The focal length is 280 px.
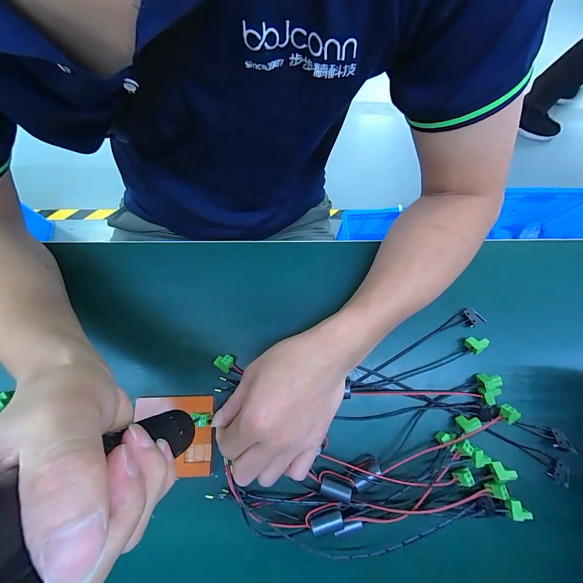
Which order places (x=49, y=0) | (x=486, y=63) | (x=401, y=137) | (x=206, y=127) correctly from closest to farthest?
(x=49, y=0) < (x=486, y=63) < (x=206, y=127) < (x=401, y=137)

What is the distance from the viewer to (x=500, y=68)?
0.641ft

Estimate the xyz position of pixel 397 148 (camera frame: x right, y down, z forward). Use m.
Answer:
(0.349, -0.470, 0.926)

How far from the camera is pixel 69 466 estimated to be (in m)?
0.098

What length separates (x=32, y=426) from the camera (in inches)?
4.44

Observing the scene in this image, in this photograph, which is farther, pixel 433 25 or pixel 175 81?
pixel 175 81

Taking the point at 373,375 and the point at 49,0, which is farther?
the point at 373,375

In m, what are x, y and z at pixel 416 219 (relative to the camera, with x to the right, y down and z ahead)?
(0.128, -0.074, 0.289)

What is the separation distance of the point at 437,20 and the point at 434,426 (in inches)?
13.29

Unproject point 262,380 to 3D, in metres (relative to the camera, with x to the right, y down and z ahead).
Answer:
(-0.024, 0.075, 0.238)

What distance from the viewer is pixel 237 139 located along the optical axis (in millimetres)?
271

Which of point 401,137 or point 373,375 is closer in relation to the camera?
point 373,375

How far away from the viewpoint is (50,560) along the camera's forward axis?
0.087 meters

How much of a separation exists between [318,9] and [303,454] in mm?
323

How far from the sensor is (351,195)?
103.2 cm

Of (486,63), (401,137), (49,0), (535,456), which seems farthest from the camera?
(401,137)

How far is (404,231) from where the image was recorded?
0.293m

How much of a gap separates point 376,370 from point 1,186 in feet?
1.361

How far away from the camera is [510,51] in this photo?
0.188 m

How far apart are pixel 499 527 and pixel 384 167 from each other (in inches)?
37.61

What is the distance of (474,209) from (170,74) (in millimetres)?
277

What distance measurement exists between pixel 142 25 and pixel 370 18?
0.134m

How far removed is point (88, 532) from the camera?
9.4 centimetres
